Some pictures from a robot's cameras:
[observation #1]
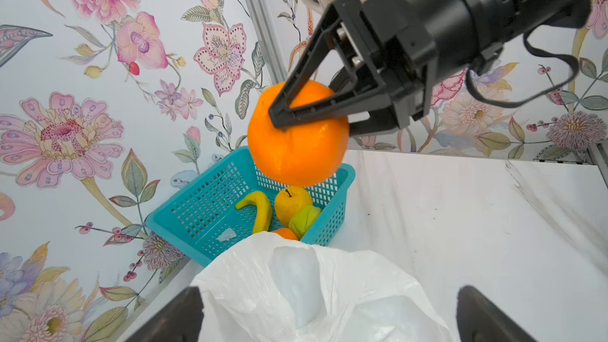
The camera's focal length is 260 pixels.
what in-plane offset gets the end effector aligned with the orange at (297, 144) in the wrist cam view Left 0.8 inches; up 0.4 inches
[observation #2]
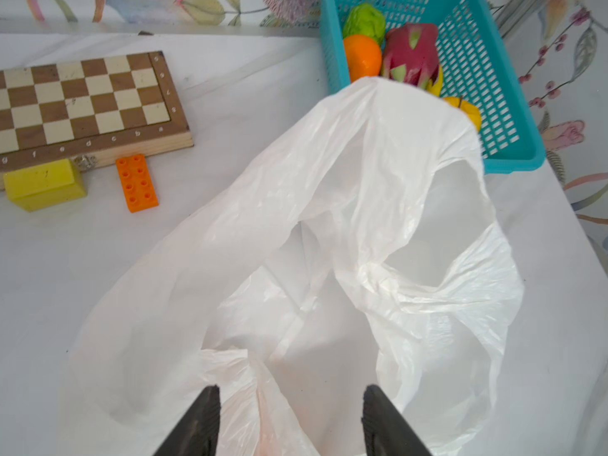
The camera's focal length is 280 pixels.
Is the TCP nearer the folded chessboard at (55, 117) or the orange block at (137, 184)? The orange block
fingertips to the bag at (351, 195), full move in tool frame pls Right 1.6 inches; up 1.3 inches; forward 4.4 inches
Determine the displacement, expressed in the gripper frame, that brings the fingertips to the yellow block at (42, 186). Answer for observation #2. Left 10.0 inches; up 0.3 inches; forward 8.8 inches
